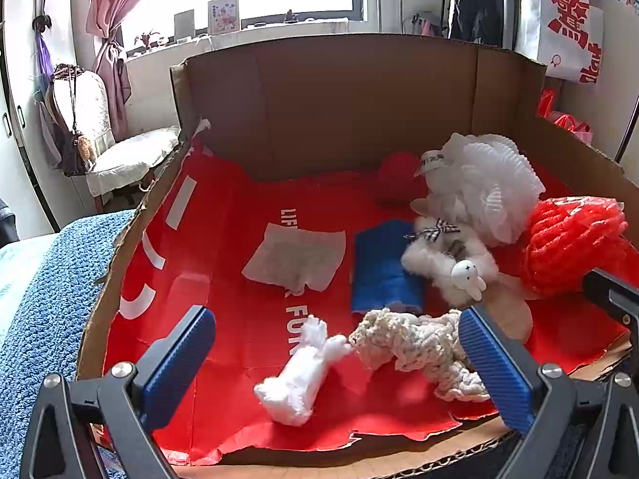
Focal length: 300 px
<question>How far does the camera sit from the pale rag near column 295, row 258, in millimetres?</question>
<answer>193</answer>
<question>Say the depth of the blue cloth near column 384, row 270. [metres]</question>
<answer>0.170</answer>
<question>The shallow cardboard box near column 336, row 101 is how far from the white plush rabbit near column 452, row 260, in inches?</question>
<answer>7.0</answer>
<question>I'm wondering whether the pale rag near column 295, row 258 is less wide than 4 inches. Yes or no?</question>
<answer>Yes.</answer>
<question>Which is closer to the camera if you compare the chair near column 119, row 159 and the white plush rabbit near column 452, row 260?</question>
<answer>white plush rabbit</answer>
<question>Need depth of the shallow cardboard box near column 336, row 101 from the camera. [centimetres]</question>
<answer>25.7</answer>
